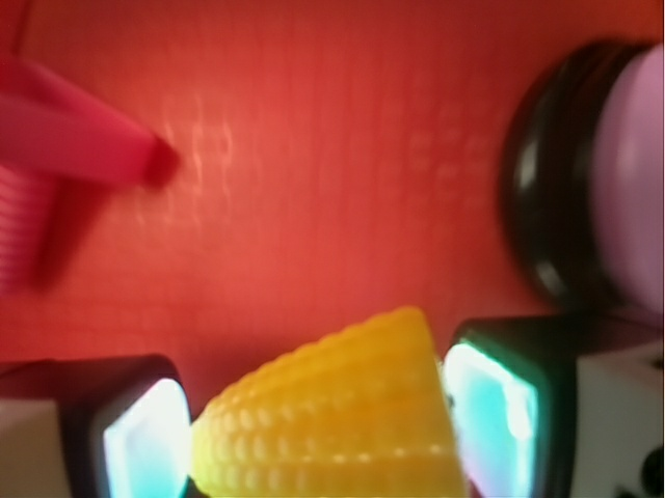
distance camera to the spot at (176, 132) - 95 mm
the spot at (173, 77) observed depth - 94 mm
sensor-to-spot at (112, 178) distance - 88 mm
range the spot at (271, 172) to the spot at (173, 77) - 39 mm
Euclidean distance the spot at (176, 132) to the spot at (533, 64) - 105 mm
